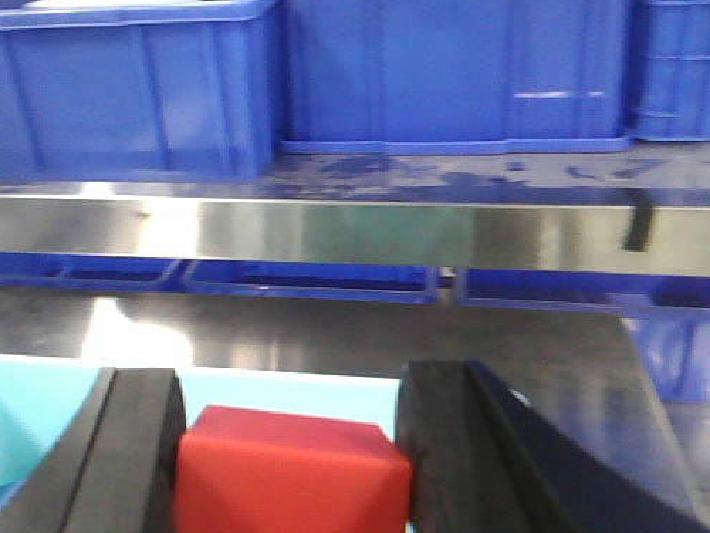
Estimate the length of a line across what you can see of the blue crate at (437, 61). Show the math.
Real size ≈ 32.4 cm
Edges: (290, 65), (624, 56)
Size in pixels = √((624 - 290)² + (65 - 56)²) = 334 px
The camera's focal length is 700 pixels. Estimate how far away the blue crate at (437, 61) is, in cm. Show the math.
Depth = focal length · real size / size in pixels = 700 · 32.4 / 334 = 67.9 cm
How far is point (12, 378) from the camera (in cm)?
42.3
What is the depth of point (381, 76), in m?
0.72
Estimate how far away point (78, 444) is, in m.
0.10
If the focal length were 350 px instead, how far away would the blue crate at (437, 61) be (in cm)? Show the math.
Depth = focal length · real size / size in pixels = 350 · 32.4 / 334 = 34.0 cm
